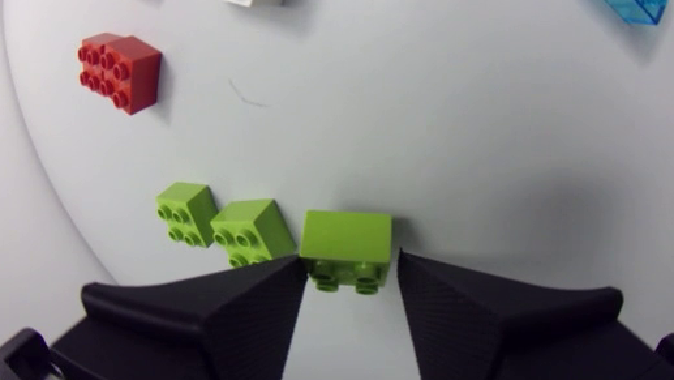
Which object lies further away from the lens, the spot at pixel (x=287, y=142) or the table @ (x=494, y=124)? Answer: Looks like the spot at pixel (x=287, y=142).
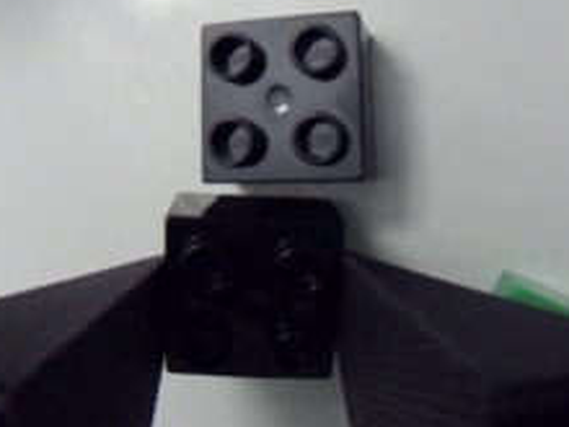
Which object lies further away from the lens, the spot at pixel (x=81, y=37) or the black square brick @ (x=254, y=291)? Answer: Looks like the spot at pixel (x=81, y=37).
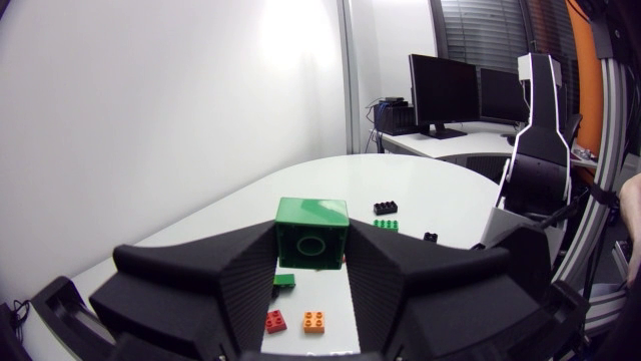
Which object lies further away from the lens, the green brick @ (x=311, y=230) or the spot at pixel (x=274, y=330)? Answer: Looks like the spot at pixel (x=274, y=330).
